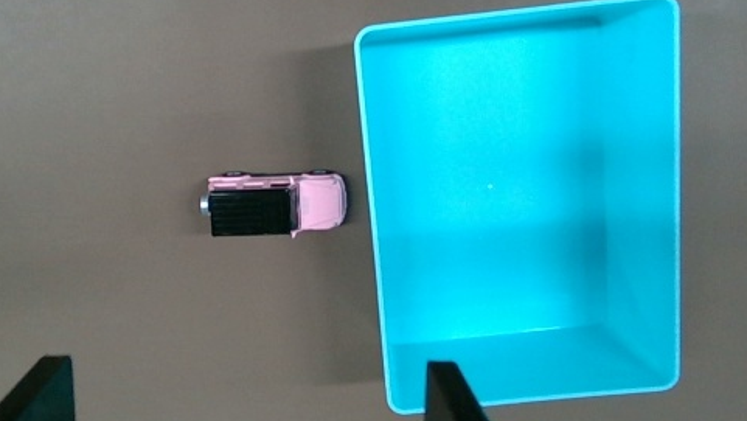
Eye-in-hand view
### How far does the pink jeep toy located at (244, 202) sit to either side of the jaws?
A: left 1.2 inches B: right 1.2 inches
A

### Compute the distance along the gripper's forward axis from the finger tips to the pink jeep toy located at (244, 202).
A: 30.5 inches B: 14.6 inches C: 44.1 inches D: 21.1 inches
B

